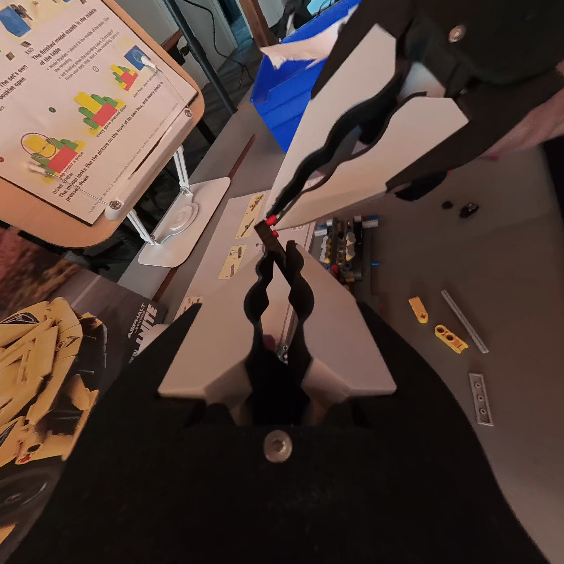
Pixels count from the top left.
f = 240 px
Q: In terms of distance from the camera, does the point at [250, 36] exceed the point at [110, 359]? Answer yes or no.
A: yes
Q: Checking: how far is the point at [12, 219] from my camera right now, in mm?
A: 267 mm
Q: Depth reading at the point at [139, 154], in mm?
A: 339 mm
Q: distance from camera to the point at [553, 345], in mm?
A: 160 mm
